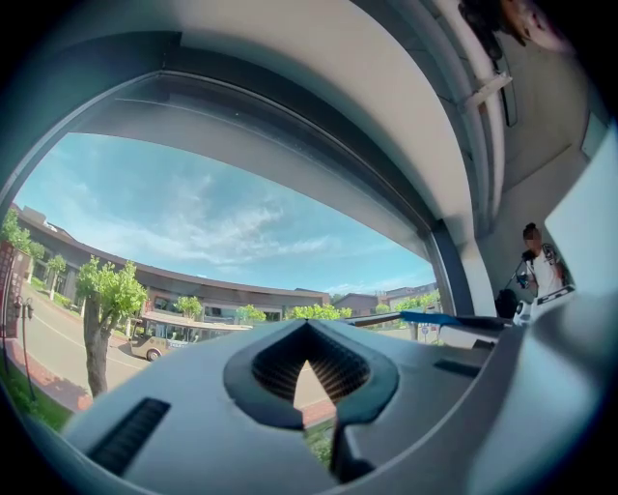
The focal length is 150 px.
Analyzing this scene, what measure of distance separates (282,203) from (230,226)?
0.182 meters

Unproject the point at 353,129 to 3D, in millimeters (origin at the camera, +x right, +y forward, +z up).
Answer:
(177, 399, 397)

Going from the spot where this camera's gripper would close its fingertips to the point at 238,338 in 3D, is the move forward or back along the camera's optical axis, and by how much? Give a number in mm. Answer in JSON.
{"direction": "back", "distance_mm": 39}

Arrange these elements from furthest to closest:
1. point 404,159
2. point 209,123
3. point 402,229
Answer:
1. point 402,229
2. point 404,159
3. point 209,123

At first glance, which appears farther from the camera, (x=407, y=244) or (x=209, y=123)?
(x=407, y=244)

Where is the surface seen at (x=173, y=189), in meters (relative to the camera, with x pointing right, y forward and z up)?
(-0.372, 0.325, 0.166)

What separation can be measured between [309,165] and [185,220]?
1.511 feet

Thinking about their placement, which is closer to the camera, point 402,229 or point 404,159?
point 404,159

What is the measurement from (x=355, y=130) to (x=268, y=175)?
0.338 m

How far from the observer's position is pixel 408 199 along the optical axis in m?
0.632

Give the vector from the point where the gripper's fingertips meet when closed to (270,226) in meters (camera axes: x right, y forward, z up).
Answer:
(-0.105, 0.340, 0.115)

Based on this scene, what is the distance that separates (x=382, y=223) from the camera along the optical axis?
2.283ft

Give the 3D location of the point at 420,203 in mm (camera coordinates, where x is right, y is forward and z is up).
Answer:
(691, 691, 248)

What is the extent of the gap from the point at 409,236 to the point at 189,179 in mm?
1150

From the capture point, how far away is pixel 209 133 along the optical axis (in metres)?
0.343

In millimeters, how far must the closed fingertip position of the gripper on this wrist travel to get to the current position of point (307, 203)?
450

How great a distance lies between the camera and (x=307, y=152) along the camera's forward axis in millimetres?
461

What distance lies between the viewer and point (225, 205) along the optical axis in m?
0.393

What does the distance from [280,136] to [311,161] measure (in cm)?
15.9

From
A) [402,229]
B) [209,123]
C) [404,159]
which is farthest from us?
[402,229]

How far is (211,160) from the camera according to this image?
36.6 centimetres

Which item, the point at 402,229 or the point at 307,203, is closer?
the point at 307,203

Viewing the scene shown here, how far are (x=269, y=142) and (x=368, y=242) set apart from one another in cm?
57.3

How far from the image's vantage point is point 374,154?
0.464 metres

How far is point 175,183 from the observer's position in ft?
1.072

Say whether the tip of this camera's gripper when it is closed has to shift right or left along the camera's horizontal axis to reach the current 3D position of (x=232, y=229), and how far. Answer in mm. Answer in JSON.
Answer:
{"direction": "left", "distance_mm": 209}

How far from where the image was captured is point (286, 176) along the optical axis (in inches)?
18.64
